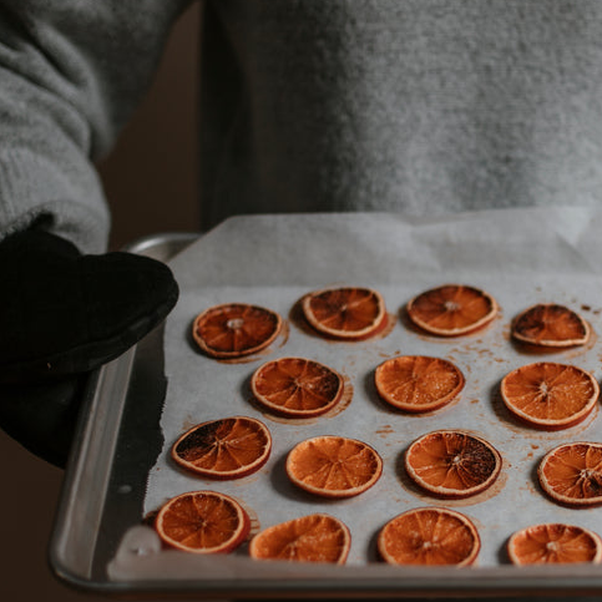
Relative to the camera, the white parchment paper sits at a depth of 941 millimeters.
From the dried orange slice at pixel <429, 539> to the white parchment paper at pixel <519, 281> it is 211 millimeters.
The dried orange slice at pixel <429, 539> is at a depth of 791 millimeters.
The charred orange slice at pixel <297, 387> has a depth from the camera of 871 millimeters.
